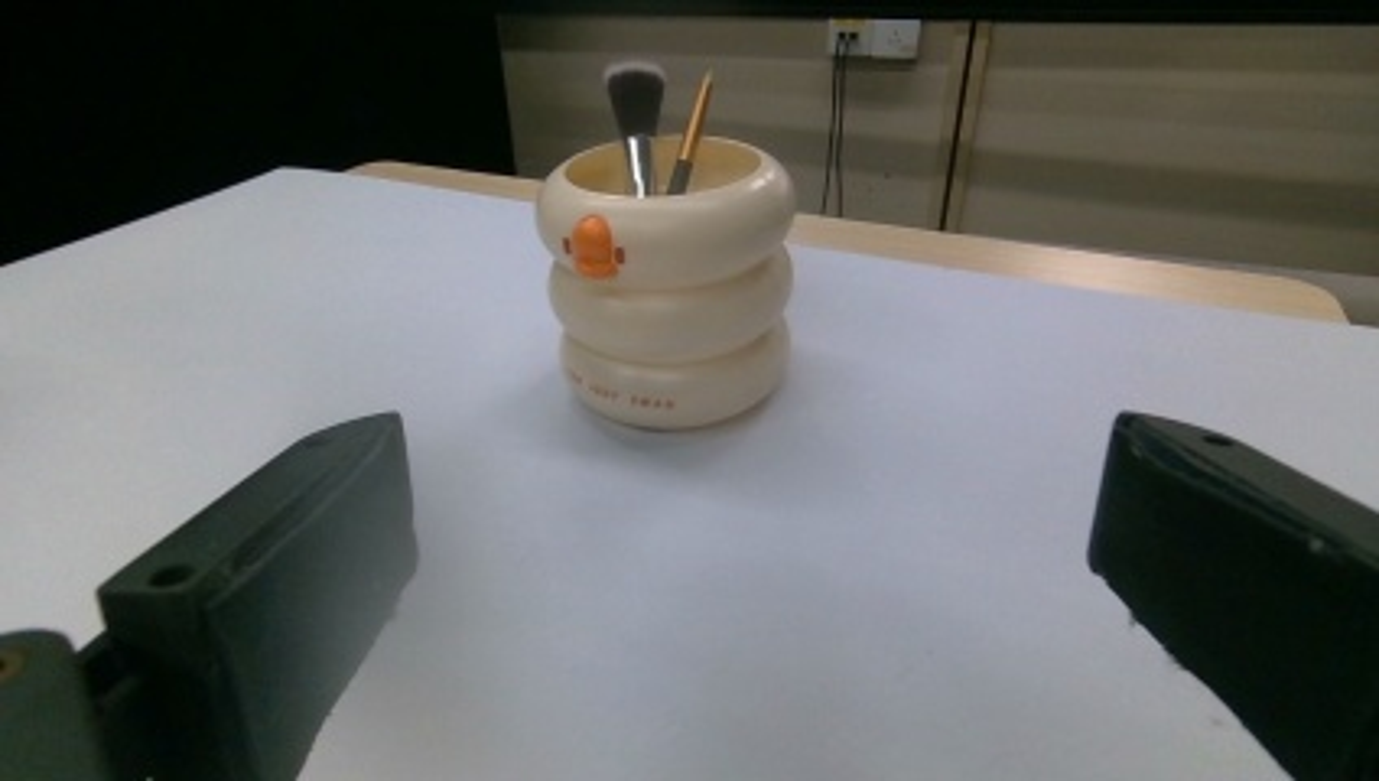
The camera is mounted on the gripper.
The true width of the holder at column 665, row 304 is 95mm.
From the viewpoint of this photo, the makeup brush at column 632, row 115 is 294mm away.
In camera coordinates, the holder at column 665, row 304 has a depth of 259mm.
